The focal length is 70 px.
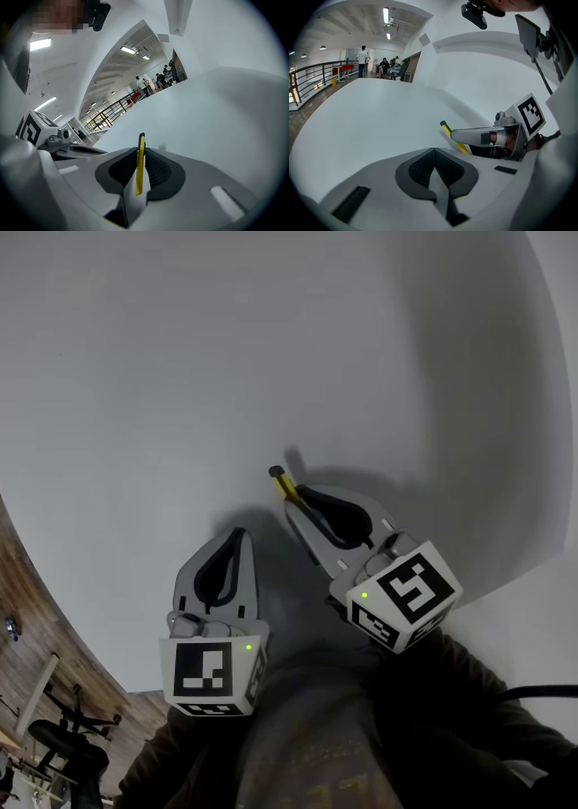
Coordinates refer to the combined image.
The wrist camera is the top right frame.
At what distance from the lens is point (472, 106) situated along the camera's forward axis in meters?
0.63

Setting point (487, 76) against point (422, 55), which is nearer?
point (487, 76)

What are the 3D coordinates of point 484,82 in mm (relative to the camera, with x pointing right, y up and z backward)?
(466, 311, -505)

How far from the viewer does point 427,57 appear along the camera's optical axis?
3.574 ft

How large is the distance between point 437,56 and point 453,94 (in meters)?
0.81

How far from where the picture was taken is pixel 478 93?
0.56m

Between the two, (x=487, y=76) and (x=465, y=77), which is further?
(x=465, y=77)

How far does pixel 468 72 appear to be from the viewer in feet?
2.03

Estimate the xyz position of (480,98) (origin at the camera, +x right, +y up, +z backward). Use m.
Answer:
(0.433, 0.169, -0.558)

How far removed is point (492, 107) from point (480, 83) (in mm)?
253

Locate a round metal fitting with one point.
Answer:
[498,116]

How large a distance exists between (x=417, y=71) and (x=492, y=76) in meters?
1.41

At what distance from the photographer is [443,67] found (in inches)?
35.64

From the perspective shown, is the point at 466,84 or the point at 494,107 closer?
the point at 494,107

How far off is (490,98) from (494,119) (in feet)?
0.62

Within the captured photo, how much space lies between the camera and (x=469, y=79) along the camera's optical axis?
0.62m

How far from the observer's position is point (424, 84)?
4.402 feet

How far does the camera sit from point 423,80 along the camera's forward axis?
1.31 meters
